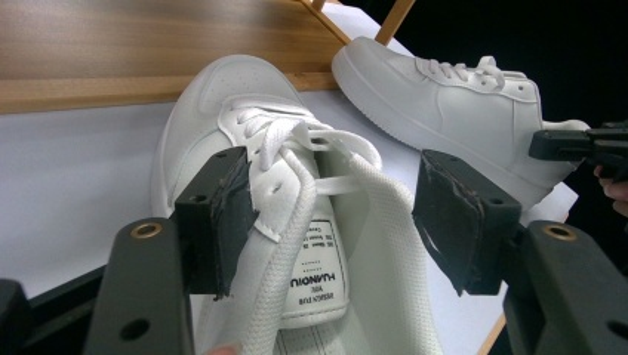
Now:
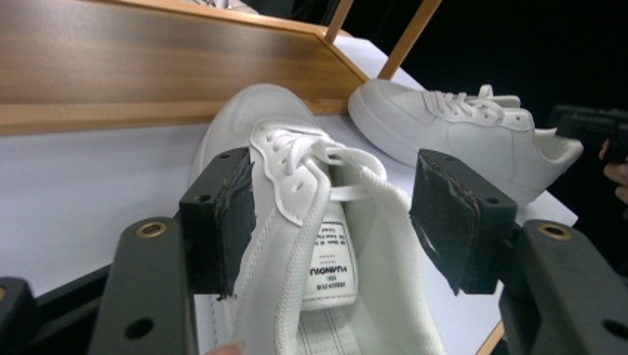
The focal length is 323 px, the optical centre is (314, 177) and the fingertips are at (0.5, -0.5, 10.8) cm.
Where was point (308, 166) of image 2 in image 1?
[288, 160]
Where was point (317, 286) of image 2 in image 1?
[299, 300]
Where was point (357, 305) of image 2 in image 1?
[347, 315]
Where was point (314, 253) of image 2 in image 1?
[296, 260]
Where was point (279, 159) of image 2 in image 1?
[251, 148]
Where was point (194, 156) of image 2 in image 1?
[158, 141]
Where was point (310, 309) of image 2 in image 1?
[290, 328]
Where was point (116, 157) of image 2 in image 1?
[64, 144]
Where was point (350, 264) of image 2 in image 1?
[339, 269]
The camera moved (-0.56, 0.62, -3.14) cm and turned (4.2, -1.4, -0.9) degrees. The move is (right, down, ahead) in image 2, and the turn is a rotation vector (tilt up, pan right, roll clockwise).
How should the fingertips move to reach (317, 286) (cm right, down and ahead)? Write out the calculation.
Match in image 1: (299, 300)
Lens distortion: small
Corrected for the turn = (299, 300) rotated by (-4.2, 1.4, 0.9) degrees = (304, 328)
Parallax in y = 328 − 286 = 42 px
Pixels from centre = 328 − 177 = 151 px
Depth = (focal length × move down − pixels from centre × move ahead) / parallax = (323 × 0.62 − 151 × (-3.14)) / 42 = (200.26 − (-474.14)) / 42 = 674.4 / 42 = 16.1 cm
Right of the camera = (x − centre x) × depth / focal length = (317 − 314) × 16.1 / 323 = 0.1 cm
Down from the camera = (y − centre y) × depth / focal length = (286 − 177) × 16.1 / 323 = 5.4 cm
Offset = (right, down, depth) − fingertips = (0.1, 5.4, 16.1) − (0.5, -0.5, 10.8) = (-0.4, 5.9, 5.3) cm
Between the fingers? no
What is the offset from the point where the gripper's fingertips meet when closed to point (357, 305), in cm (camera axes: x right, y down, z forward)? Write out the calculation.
Match in image 1: (347, 315)
Lens distortion: small
Corrected for the turn = (347, 315) rotated by (-4.2, 1.4, 0.9) degrees = (354, 345)
Parallax in y = 345 − 305 = 40 px
Pixels from centre = 345 − 177 = 168 px
Depth = (focal length × move down − pixels from centre × move ahead) / parallax = (323 × 0.62 − 168 × (-3.14)) / 40 = (200.26 − (-527.52)) / 40 = 727.78 / 40 = 18.2 cm
Right of the camera = (x − centre x) × depth / focal length = (357 − 314) × 18.2 / 323 = 2.4 cm
Down from the camera = (y − centre y) × depth / focal length = (305 − 177) × 18.2 / 323 = 7.2 cm
Offset = (right, down, depth) − fingertips = (2.4, 7.2, 18.2) − (0.5, -0.5, 10.8) = (1.9, 7.7, 7.4) cm
Between the fingers? no
